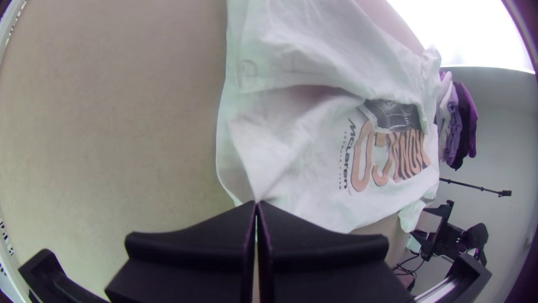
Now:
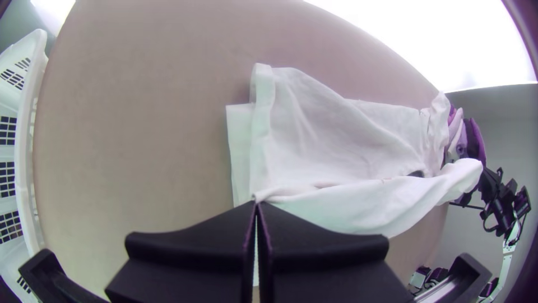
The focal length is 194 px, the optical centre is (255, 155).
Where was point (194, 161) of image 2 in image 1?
[182, 16]
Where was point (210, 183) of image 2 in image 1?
[197, 39]
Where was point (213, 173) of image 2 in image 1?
[202, 29]
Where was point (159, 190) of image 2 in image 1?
[132, 45]
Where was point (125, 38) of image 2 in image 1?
out of view
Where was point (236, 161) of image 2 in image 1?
[232, 20]
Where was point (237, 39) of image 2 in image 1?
out of view
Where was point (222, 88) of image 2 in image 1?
out of view
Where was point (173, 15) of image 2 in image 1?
out of view
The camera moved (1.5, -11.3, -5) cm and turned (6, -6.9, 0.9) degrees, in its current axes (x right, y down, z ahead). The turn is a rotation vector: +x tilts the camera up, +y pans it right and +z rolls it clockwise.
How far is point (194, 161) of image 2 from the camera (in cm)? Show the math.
Same point in image 1: (182, 16)
Lens distortion: too large to triangulate
Depth ≈ 19.7 cm
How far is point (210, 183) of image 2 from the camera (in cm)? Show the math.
Same point in image 1: (197, 39)
Lens distortion: too large to triangulate
Depth ≈ 20.3 cm
